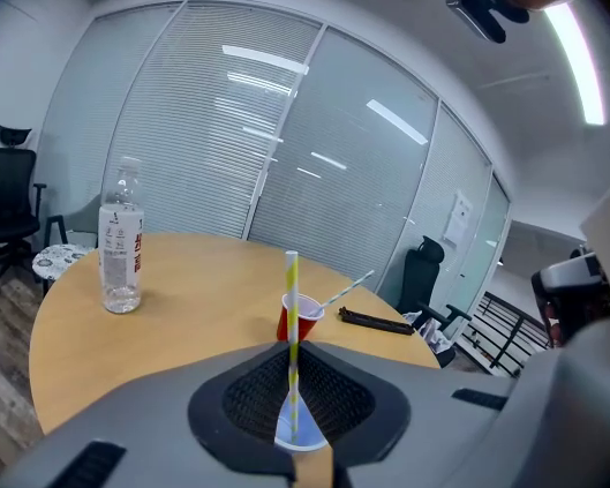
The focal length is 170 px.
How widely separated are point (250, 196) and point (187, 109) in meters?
0.695

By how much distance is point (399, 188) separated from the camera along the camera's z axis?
1.192 metres

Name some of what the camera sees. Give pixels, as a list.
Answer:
- yellow-and-white striped straw (293, 294)
- red cup (305, 316)
- small blue cup (300, 429)
- water bottle (120, 252)

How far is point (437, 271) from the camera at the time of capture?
1326 mm

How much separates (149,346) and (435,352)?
145.0 cm

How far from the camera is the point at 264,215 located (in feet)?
3.421

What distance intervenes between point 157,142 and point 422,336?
208.1 cm

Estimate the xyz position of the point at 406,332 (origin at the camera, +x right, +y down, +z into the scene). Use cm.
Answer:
(31.2, 26.4, 45.5)

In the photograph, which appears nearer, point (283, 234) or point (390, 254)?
point (283, 234)

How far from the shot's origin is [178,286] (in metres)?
0.316

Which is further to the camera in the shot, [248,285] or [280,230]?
[280,230]

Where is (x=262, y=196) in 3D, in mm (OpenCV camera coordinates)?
(-254, -288, 1014)

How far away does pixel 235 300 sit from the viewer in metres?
0.357

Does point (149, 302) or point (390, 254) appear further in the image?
point (390, 254)

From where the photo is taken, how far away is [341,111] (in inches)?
38.62

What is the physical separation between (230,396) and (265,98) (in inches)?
49.83

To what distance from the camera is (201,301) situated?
0.305 m

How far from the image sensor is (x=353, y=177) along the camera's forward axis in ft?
3.610
